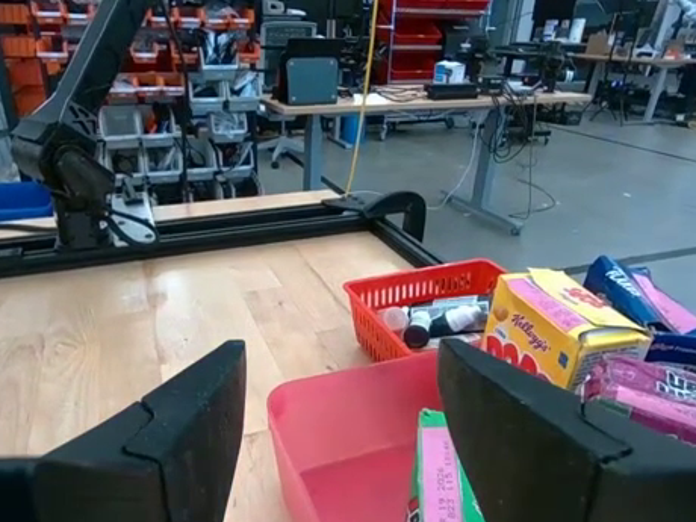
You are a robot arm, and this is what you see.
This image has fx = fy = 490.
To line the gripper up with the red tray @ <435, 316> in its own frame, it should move 10.3 cm right and 11.4 cm down.
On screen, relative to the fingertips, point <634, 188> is higher.
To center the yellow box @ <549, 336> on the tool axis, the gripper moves 12.0 cm right and 6.1 cm down.
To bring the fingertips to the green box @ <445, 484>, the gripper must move 4.0 cm right, 6.6 cm down and 3.1 cm forward.
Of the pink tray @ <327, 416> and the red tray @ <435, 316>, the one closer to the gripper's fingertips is the pink tray.
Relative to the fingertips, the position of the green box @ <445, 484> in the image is lower.
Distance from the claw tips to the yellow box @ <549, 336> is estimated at 18.5 cm.
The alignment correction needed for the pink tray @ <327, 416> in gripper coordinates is 1.0 cm right and 13.1 cm down.
